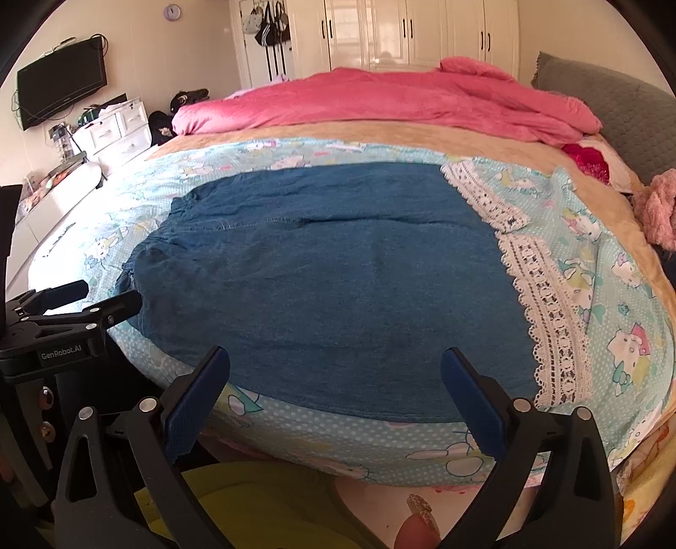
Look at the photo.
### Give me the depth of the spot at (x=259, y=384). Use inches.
6.9

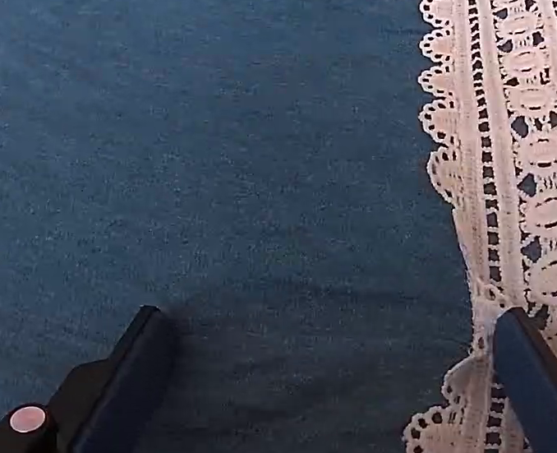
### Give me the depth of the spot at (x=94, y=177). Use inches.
5.5

